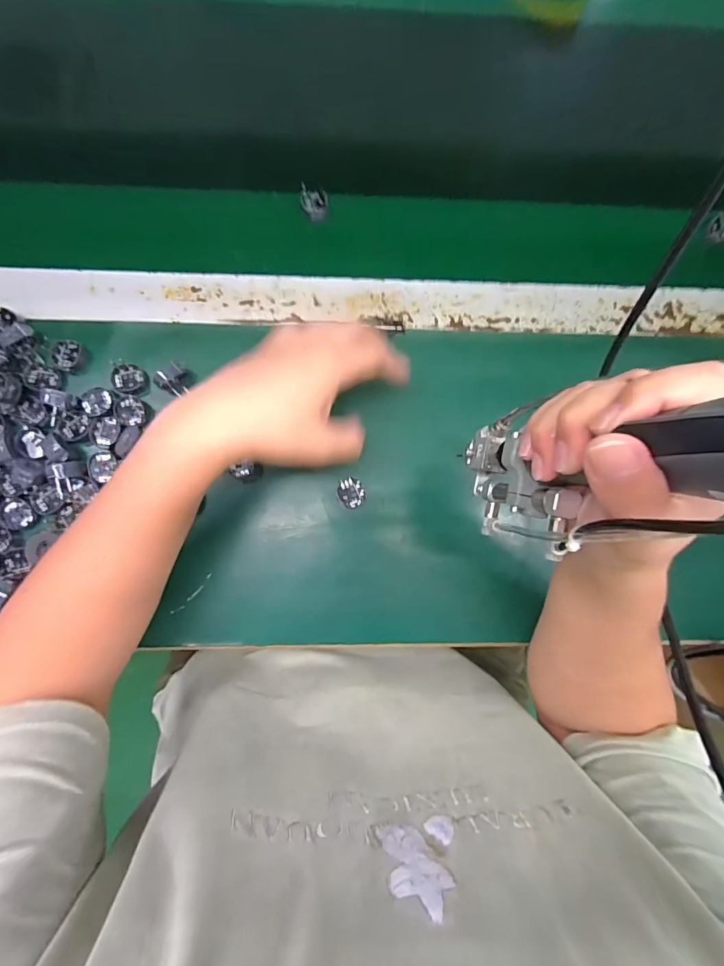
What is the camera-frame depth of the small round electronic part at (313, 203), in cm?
43.6
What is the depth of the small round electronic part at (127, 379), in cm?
40.0
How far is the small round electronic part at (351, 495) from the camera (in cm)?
40.4
